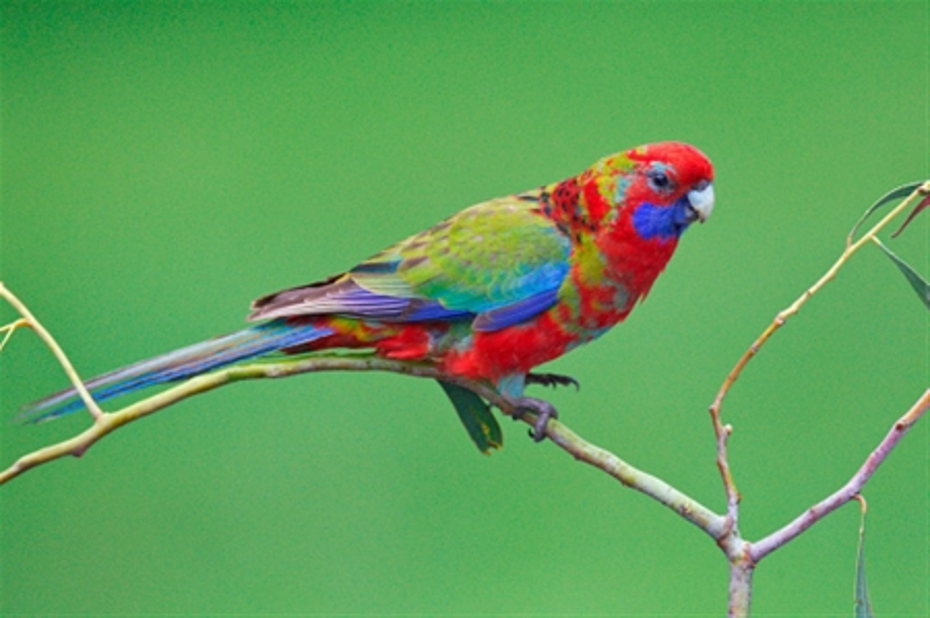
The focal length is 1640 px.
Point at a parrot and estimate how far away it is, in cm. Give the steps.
Pixel: (478, 290)
Edges: (32, 420), (707, 215)
Apparent size = sqrt((707 - 32)^2 + (420 - 215)^2) = 705 px
Physical size ≈ 33.5 cm
Distance = focal length * physical size / apparent size = 1640 * 33.5 / 705 = 77.9 cm
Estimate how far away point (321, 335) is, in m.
0.760
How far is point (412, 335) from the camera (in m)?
0.772
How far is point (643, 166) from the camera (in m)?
0.765
